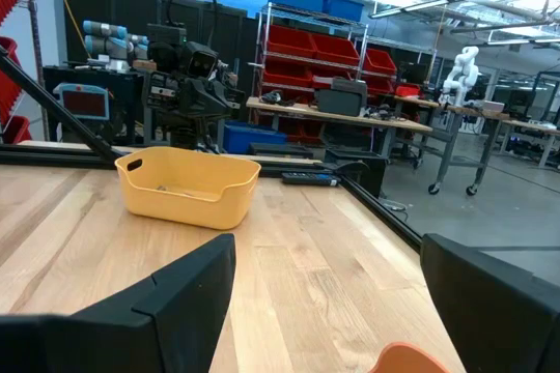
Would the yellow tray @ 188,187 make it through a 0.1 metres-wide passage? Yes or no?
no
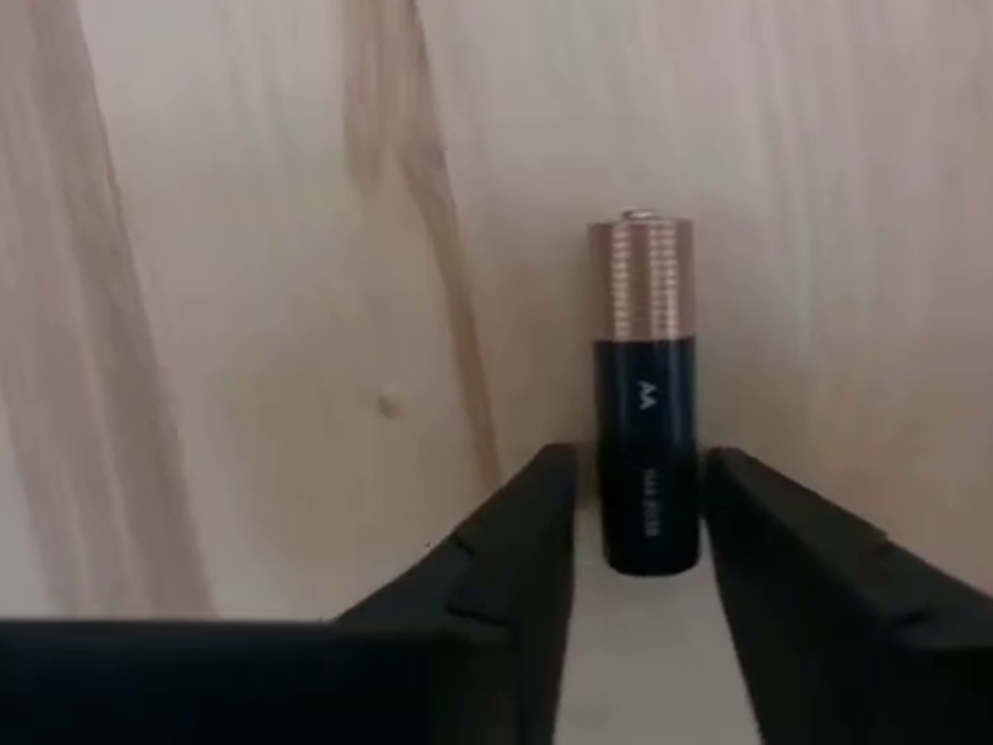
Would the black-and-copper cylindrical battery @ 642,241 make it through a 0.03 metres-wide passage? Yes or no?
yes
